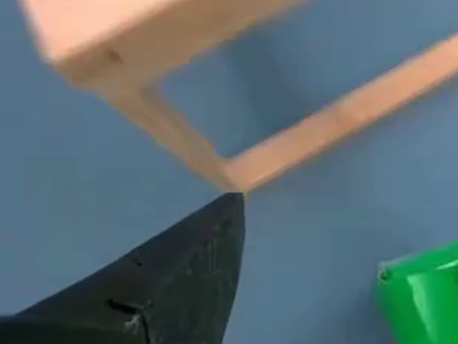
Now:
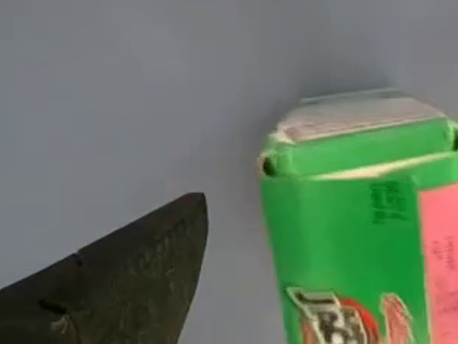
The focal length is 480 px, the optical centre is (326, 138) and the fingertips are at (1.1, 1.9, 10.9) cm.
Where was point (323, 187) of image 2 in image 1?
[422, 277]
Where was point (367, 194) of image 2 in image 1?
[451, 275]
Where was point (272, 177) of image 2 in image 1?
[387, 281]
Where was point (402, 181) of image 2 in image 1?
out of view
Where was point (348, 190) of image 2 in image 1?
[438, 275]
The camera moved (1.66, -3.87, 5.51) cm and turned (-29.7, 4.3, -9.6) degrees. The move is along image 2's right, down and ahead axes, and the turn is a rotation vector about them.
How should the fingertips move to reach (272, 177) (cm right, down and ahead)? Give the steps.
Same point in image 1: (387, 281)
Lens distortion: small
Corrected for the turn = (387, 281) rotated by (29.7, -4.3, 9.6) degrees = (346, 32)
Disparity in y = 32 - 177 = -145 px
Pixels from centre = 32 - 138 = -106 px
Depth = (focal length * move down - pixels from centre * move ahead) / disparity = (480 * (-3.87) - (-106) * 5.51) / (-145) = (-1857.6 - (-584.06)) / (-145) = -1273.54 / (-145) = 8.8 cm
Right of the camera = (x - centre x) * depth / focal length = (272 - 326) * 8.8 / 480 = -1.0 cm
Down from the camera = (y - centre y) * depth / focal length = (177 - 138) * 8.8 / 480 = 0.7 cm
From the fingertips = (right, down, depth) - fingertips = (-1.0, 0.7, 8.8) - (1.1, 1.9, 10.9) = (-2.1, -1.2, -2.1) cm
Would the fingertips close on that exact spot? maybe
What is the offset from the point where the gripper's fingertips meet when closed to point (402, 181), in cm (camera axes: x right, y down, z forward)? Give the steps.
Same point in image 1: out of view, so can't triangulate
Depth by eye ≈ 9.7 cm
Right of the camera = (x - centre x) * depth / focal length = (402 - 326) * 9.7 / 480 = 1.5 cm
Down from the camera = (y - centre y) * depth / focal length = (181 - 138) * 9.7 / 480 = 0.9 cm
From the fingertips = (right, down, depth) - fingertips = (1.5, 0.9, 9.7) - (1.1, 1.9, 10.9) = (0.4, -1.0, -1.2) cm
Would the fingertips close on that exact spot? maybe
